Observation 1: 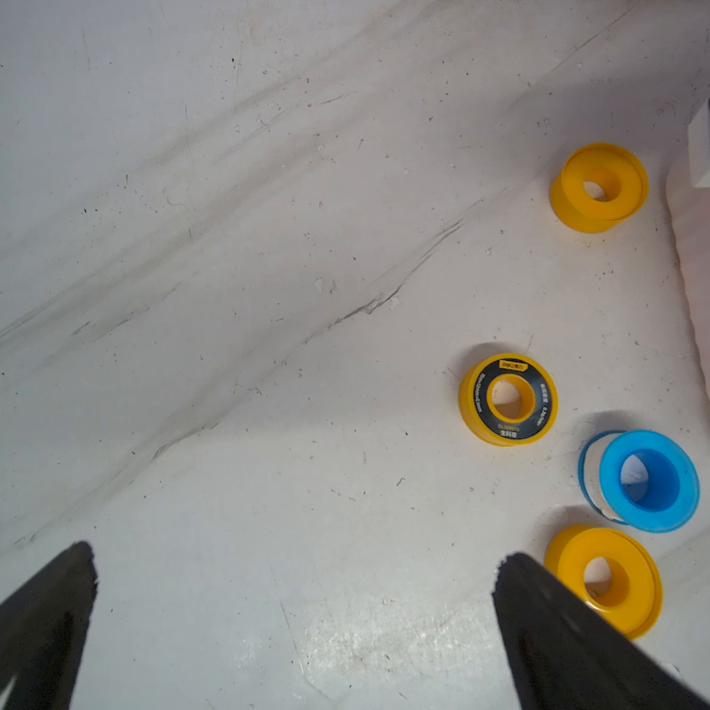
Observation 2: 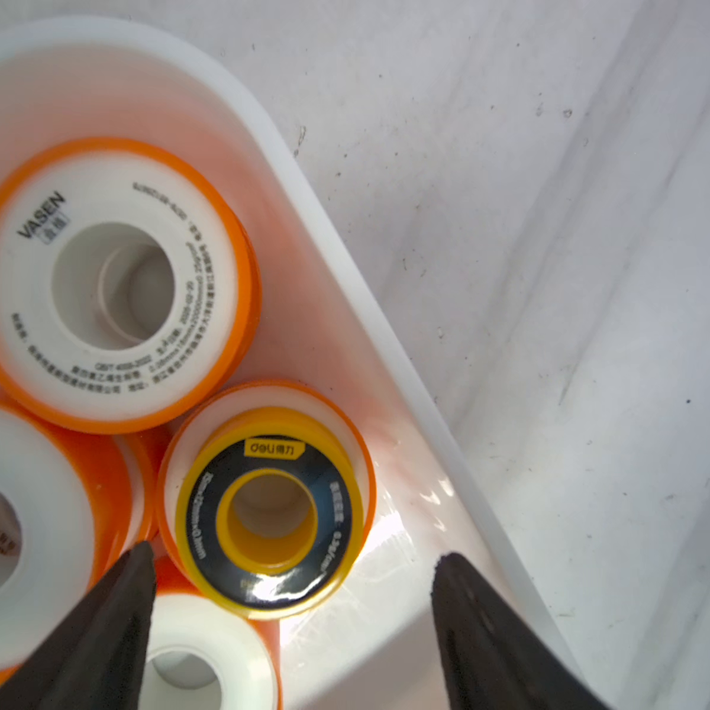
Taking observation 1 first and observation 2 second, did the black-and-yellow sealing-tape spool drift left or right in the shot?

left

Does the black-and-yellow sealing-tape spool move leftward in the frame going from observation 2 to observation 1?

no

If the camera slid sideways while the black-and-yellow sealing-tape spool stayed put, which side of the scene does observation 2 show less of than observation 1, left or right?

left

